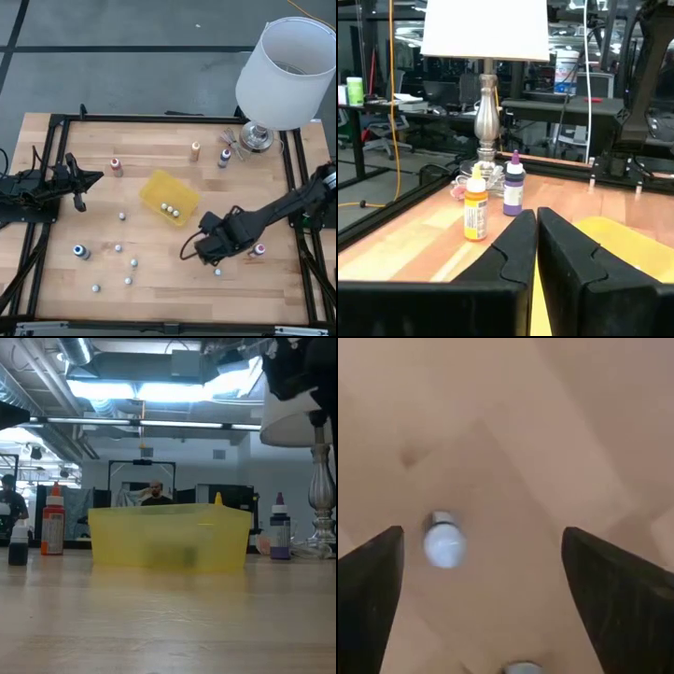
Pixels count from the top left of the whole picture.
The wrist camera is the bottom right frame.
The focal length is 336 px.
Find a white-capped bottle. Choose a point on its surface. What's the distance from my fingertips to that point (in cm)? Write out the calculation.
Where the fingertips would meet: pixel (492, 545), depth ~ 10.9 cm
White-capped bottle: pixel (445, 541), depth ~ 14.4 cm
Ahead = object depth - fingertip depth = 14.4 - 10.9 = 3.5 cm
Right of the fingertips ~ -1.7 cm
Down from the fingertips ~ 0.5 cm
Total distance = sqrt(ahead**2 + right**2 + down**2) = sqrt(3.5**2 + (-1.7)**2 + 0.5**2) = 3.9 cm
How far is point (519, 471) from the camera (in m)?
0.183
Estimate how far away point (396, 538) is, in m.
0.091
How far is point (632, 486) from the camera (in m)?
0.194
